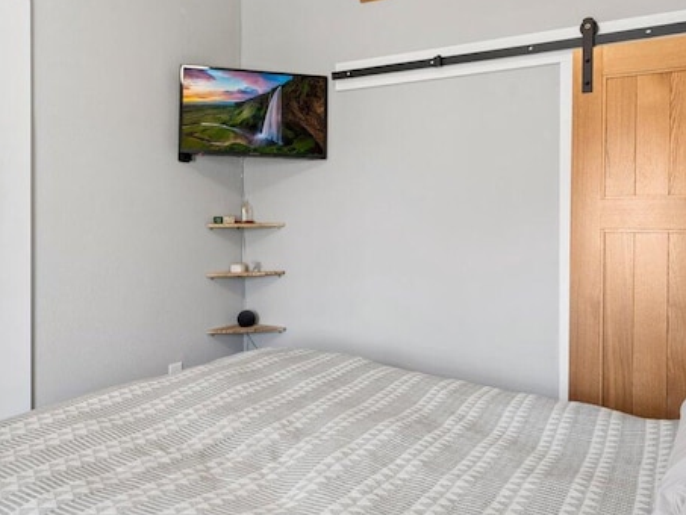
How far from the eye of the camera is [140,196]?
2.70m

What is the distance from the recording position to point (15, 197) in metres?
2.18

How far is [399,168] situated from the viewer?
2.86 meters

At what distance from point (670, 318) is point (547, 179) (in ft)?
2.37

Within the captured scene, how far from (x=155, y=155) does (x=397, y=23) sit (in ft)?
4.28

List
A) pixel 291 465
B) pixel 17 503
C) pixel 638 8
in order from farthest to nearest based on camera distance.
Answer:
pixel 638 8, pixel 291 465, pixel 17 503

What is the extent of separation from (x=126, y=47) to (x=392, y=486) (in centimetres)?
217

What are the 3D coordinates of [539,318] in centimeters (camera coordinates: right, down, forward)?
(84, 26, 257)

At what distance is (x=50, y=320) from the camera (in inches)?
92.5

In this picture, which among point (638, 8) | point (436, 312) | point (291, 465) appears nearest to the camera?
point (291, 465)

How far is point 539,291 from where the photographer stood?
8.39 feet

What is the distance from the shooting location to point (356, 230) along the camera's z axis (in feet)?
9.82

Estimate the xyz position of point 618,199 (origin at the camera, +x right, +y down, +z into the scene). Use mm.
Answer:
(1093, -232, 2351)

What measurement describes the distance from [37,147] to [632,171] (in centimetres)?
230

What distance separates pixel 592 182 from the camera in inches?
94.3

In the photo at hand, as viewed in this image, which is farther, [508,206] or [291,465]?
[508,206]

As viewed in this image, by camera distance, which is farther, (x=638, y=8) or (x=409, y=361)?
(x=409, y=361)

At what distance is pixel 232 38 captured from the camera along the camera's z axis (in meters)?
3.18

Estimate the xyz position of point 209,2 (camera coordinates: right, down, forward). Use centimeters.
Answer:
(-68, -131, 302)

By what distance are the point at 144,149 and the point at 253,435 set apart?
5.34 ft

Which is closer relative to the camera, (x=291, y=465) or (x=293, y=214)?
(x=291, y=465)

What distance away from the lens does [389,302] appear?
292 centimetres

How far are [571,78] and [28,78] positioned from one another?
212cm
